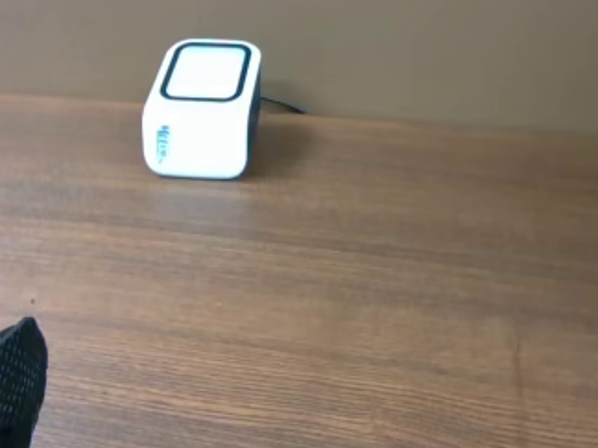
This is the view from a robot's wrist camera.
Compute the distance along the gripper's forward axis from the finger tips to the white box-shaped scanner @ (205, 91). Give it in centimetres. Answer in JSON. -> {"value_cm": 41.2}
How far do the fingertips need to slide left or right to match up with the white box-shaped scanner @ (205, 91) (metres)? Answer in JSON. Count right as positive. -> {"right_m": -0.113}
